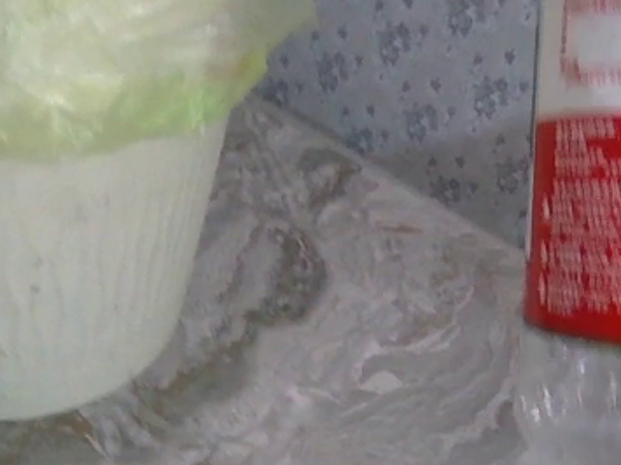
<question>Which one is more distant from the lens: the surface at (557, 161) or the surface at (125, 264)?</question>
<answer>surface at (125, 264)</answer>
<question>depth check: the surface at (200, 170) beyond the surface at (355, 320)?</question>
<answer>no</answer>
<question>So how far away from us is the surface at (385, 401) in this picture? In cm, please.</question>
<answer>51.5</answer>
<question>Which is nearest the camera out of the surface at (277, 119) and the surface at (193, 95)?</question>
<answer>surface at (193, 95)</answer>
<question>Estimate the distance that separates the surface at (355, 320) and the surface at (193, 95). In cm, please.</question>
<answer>30.5</answer>
